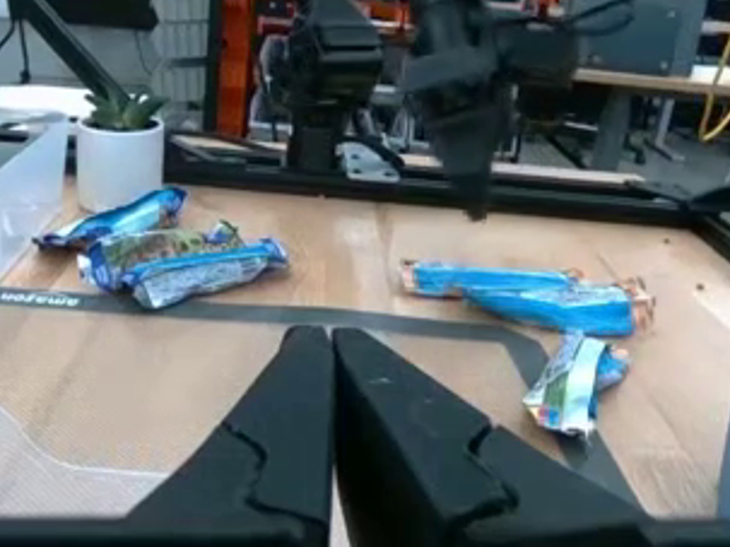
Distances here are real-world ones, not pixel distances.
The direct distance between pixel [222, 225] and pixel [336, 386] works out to 527 mm.
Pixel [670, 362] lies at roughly 558 mm from the camera.
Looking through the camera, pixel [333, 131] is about 756 mm away.
